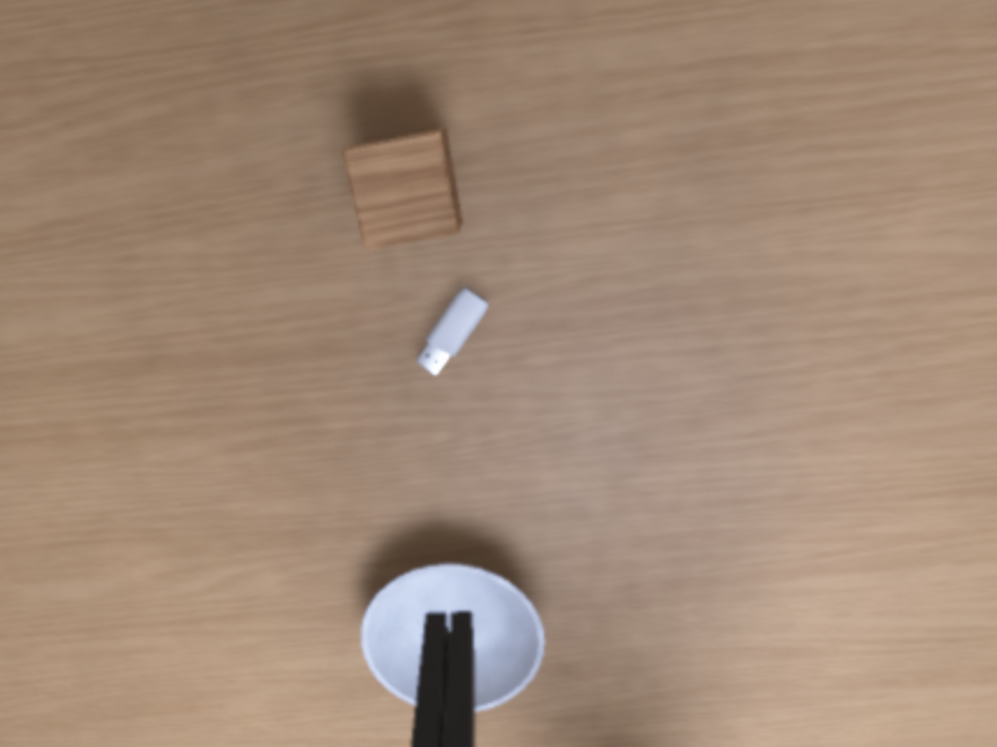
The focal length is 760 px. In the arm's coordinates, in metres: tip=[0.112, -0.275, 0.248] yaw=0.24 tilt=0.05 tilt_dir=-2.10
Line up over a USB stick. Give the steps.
USB stick: pixel (452, 329)
Where the gripper would land: (481, 335)
Error right in the image ≈ -0.014 m
Error up in the image ≈ 0.006 m
Image right, in the arm's axes = (cos(yaw), sin(yaw)) = (cos(0.24), sin(0.24)) = (0.971, 0.238)
Image up, in the arm's axes = (-sin(yaw), cos(yaw)) = (-0.238, 0.971)
Move = error right · image right + error up · image up = -0.014 · (0.971, 0.238) + 0.006 · (-0.238, 0.971) = (-0.015, 0.002) m
Goal = tip + move = (0.112, -0.275) + (-0.015, 0.002) = (0.097, -0.273) m
Distance to move = √((-0.015)² + 0.002²) = 0.015 m
Lined up to begin with (within 0.02 m)? 0.015 < 0.02, so yes
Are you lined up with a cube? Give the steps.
Cube: pixel (403, 188)
Where the gripper would land: (481, 335)
Error right in the image ≈ -0.027 m
Error up in the image ≈ 0.074 m
Image right, in the arm's axes = (cos(yaw), sin(yaw)) = (cos(0.24), sin(0.24)) = (0.971, 0.238)
Image up, in the arm's axes = (-sin(yaw), cos(yaw)) = (-0.238, 0.971)
Move = error right · image right + error up · image up = -0.027 · (0.971, 0.238) + 0.074 · (-0.238, 0.971) = (-0.044, 0.065) m
Goal = tip + move = (0.112, -0.275) + (-0.044, 0.065) = (0.068, -0.210) m
Distance to move = √((-0.044)² + 0.065²) = 0.078 m
Lined up (within 0.02 m)? 0.078 ≥ 0.02, so no
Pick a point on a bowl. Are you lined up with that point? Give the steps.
Bowl: pixel (496, 630)
Where the gripper would land: (481, 335)
Error right in the image ≈ 0.001 m
Error up in the image ≈ -0.175 m
Image right, in the arm's axes = (cos(yaw), sin(yaw)) = (cos(0.24), sin(0.24)) = (0.971, 0.238)
Image up, in the arm's axes = (-sin(yaw), cos(yaw)) = (-0.238, 0.971)
Move = error right · image right + error up · image up = 0.001 · (0.971, 0.238) + (-0.175) · (-0.238, 0.971) = (0.043, -0.170) m
Goal = tip + move = (0.112, -0.275) + (0.043, -0.170) = (0.155, -0.445) m
Distance to move = √(0.043² + (-0.170)²) = 0.175 m
Lined up (within 0.02 m)? 0.175 ≥ 0.02, so no
